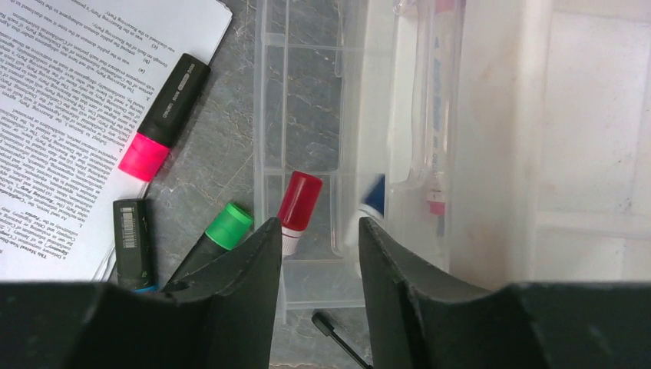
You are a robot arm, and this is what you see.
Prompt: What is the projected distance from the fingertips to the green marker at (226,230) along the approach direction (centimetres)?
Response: about 6.4 cm

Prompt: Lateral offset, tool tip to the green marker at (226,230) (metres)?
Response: left by 0.079 m

